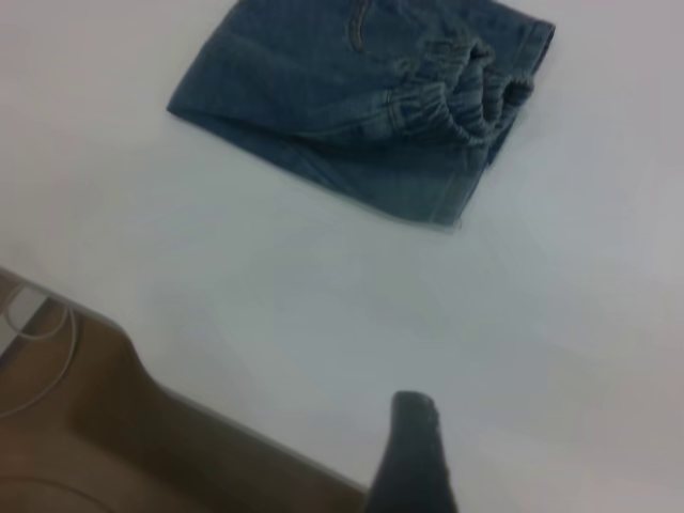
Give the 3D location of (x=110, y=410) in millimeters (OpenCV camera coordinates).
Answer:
(-446, 294, 1298)

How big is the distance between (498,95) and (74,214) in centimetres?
34.2

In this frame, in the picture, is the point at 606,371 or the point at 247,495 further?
the point at 247,495

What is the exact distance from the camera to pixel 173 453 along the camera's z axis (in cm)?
125.5

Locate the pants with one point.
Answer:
[353,96]

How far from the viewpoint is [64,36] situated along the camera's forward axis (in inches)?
23.66

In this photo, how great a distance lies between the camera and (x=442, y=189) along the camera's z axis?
1.671 feet

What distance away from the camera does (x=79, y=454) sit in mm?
1259

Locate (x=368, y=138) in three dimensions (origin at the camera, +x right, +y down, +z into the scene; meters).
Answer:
(0.025, -0.095, 0.498)

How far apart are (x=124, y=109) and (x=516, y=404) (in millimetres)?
395

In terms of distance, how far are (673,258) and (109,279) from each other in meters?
0.419

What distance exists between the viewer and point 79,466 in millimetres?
1249

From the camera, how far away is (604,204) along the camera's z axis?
0.515 metres

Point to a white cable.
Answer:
[74, 340]

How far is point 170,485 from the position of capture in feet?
4.022

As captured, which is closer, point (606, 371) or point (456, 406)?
point (456, 406)

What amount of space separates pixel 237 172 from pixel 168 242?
81 millimetres

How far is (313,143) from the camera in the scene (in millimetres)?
524
